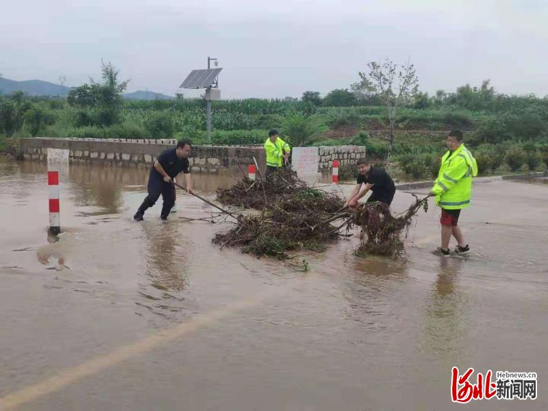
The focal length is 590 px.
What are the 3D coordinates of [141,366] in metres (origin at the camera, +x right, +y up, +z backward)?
(-0.92, -1.11, -4.05)

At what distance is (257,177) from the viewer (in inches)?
619

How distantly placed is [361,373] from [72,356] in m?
2.03

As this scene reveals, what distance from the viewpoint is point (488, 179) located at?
60.1 feet

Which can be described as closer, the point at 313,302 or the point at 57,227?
the point at 313,302

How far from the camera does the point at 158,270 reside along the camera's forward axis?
6.57 metres

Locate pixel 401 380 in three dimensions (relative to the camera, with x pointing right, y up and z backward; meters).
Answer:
(0.86, -1.17, -3.93)

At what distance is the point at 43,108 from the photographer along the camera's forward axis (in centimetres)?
2897

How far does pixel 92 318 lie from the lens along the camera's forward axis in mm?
4938

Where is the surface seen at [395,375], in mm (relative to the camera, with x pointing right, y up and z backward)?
(833, -1161, -4016)

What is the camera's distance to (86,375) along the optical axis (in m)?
3.89

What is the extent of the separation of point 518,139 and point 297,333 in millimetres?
32049

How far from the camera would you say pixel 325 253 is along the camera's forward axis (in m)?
7.71

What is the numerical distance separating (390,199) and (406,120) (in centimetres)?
3750

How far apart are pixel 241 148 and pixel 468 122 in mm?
33603

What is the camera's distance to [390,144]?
69.9 ft

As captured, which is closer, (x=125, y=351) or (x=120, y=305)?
(x=125, y=351)

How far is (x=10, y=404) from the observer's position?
350 centimetres

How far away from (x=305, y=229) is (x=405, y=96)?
581 inches

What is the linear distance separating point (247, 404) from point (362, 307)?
7.05 ft

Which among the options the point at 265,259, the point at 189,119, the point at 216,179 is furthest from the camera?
the point at 189,119

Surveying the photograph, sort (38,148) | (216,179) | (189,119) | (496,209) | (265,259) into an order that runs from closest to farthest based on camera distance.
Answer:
(265,259) → (496,209) → (216,179) → (38,148) → (189,119)

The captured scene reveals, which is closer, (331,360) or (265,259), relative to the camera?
(331,360)
